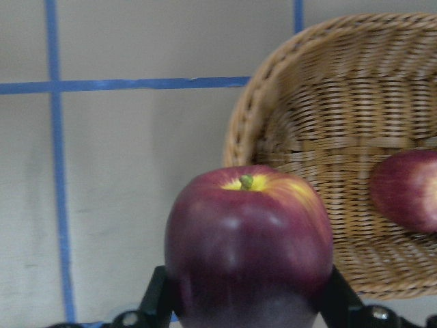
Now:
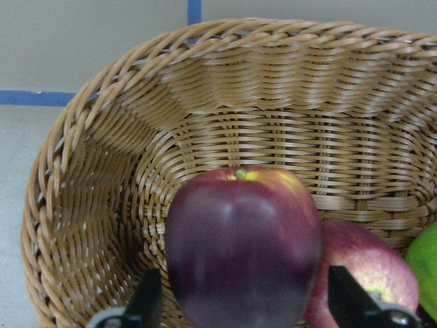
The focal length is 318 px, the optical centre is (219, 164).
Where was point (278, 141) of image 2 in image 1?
[361, 100]
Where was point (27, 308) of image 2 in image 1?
hidden
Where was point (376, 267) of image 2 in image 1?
out of view
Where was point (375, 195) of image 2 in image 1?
[429, 134]
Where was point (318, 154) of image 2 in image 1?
[387, 107]
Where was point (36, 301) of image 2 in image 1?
hidden
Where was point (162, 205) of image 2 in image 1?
[283, 152]
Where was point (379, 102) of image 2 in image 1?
[430, 67]
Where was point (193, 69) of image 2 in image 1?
[320, 49]
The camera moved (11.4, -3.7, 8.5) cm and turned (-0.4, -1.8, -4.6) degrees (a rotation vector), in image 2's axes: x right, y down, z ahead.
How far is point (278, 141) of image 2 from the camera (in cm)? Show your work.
In image 1: (361, 100)
Lens distortion: small
Without the rotation = (361, 100) rotated by (0.4, 1.8, 4.6) degrees = (378, 109)
Parallax in x = 378 - 278 = 100 px
Pixels from centre = 378 - 219 = 159 px
Depth = (focal length · move right - pixels from centre · move ahead) / parallax = (318 · 11.4 - 159 · 8.5) / 100 = (3625.2 - 1351.5) / 100 = 2273.7 / 100 = 22.7 cm
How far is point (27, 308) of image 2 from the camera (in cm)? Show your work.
In image 1: hidden, so can't triangulate
Depth by eye ≈ 24.0 cm
